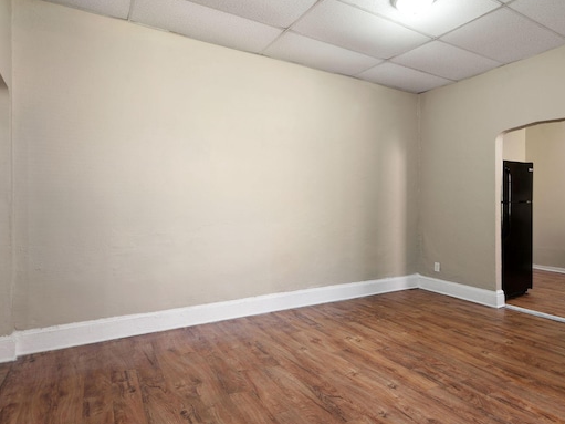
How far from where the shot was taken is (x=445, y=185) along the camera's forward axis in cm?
458

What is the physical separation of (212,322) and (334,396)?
5.66 feet

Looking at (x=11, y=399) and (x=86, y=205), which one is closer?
(x=11, y=399)

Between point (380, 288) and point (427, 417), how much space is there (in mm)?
2788

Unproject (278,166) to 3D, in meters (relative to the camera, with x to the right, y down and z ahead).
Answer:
(-0.04, -0.52, 3.93)

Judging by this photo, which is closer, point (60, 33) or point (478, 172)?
point (60, 33)

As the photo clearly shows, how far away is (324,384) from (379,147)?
10.8 feet

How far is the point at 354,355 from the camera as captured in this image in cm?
271

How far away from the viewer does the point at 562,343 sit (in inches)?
112

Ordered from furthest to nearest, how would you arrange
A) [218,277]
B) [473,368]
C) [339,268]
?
[339,268] > [218,277] > [473,368]

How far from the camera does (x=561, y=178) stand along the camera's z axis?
583 centimetres

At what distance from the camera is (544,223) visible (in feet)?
19.8

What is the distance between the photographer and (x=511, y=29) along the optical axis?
10.0ft

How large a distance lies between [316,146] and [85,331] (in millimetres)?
3022

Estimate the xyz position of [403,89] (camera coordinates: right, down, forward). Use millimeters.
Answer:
(1707, -1730, 4765)

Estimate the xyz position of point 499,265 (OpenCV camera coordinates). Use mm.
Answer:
(2631, 644, 4015)

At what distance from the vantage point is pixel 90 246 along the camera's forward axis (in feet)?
10.0

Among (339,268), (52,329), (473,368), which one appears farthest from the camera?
(339,268)

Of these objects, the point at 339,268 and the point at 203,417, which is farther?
the point at 339,268

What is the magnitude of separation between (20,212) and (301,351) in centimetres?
252

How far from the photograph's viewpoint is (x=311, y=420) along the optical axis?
6.22 feet

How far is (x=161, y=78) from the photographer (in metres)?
3.31

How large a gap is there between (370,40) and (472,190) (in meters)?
2.27
